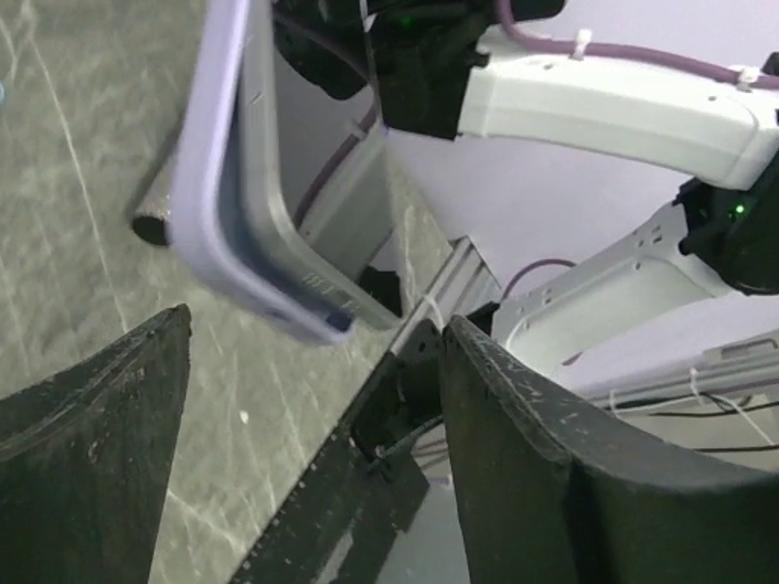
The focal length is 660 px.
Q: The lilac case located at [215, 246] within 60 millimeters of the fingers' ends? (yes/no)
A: yes
